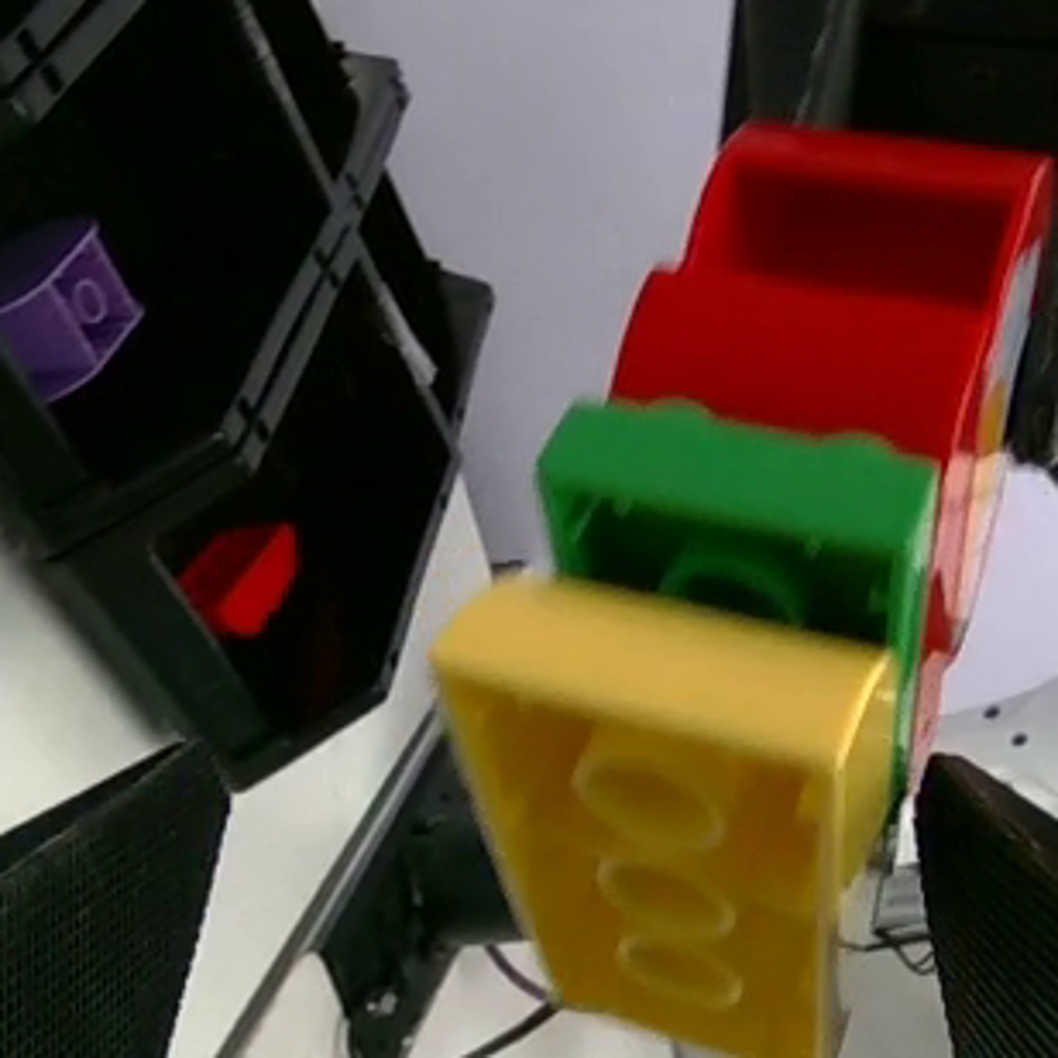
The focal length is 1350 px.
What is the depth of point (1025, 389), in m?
0.15
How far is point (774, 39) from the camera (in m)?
0.18
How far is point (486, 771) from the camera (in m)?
0.11
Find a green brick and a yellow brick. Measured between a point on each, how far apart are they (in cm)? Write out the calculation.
Green brick: pixel (740, 513), depth ~ 9.8 cm
Yellow brick: pixel (671, 812), depth ~ 10.4 cm
Difference in the image plane ~ 2.3 cm
Depth difference = 10.4 - 9.8 = 0.6 cm
Straight-line distance = sqrt(difference in the image plane**2 + depth difference**2) = sqrt(2.3**2 + 0.6**2) = 2.4 cm
